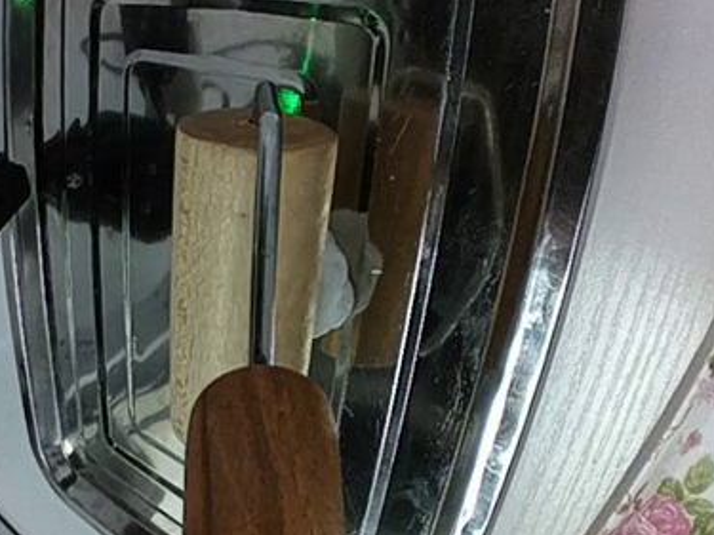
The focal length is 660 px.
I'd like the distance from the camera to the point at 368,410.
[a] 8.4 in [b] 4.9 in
[a] 8.4 in

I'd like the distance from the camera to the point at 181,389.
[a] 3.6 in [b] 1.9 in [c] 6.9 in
[c] 6.9 in

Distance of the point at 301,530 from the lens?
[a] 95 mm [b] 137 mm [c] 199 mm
[a] 95 mm

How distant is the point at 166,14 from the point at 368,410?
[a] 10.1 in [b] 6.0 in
[b] 6.0 in

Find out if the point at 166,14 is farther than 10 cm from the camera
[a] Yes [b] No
[a] Yes

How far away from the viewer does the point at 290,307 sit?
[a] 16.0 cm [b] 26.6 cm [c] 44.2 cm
[a] 16.0 cm

